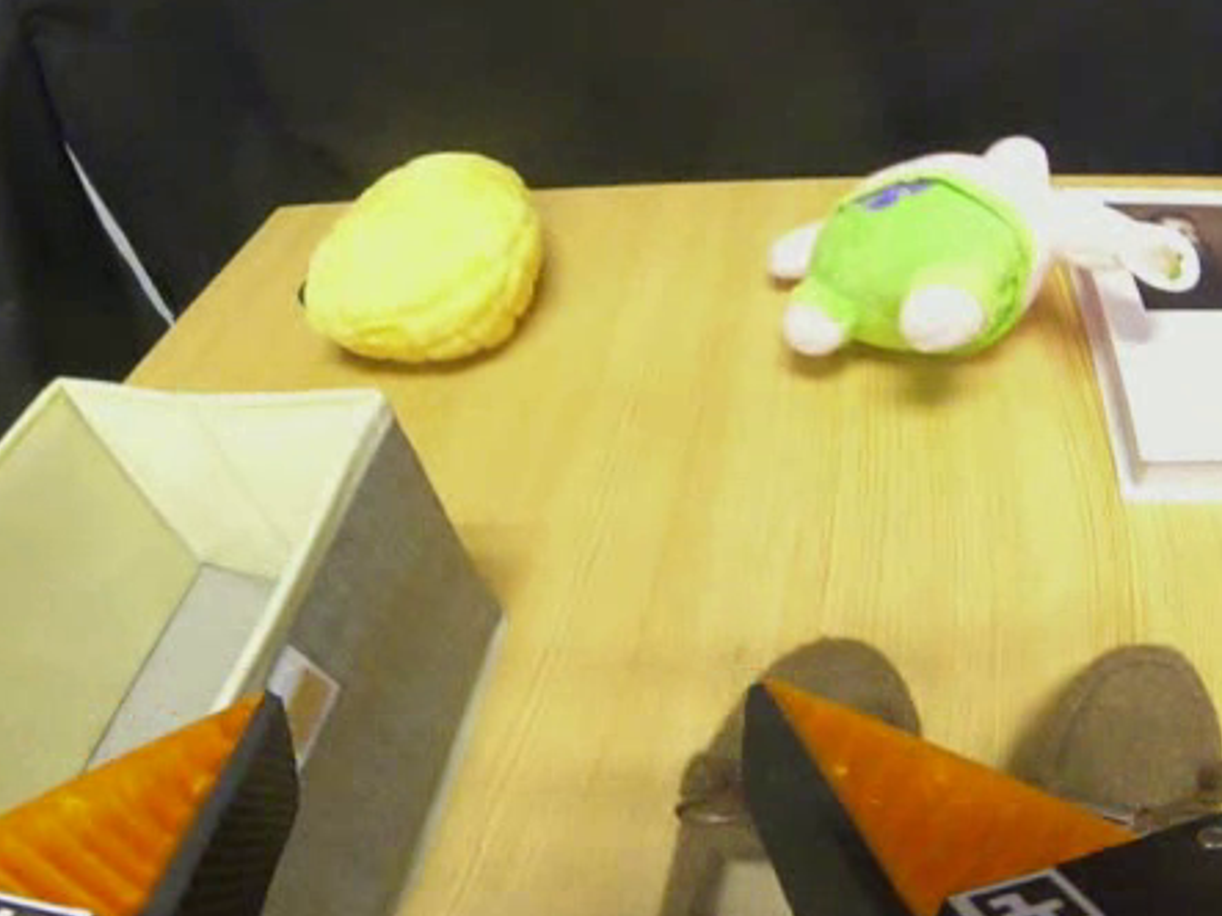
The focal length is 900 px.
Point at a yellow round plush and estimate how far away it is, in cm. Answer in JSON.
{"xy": [426, 257], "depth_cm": 54.9}
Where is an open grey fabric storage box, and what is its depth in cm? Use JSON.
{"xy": [155, 627], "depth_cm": 45.1}
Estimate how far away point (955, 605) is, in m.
0.355
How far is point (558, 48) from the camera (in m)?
0.777
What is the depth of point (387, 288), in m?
0.548
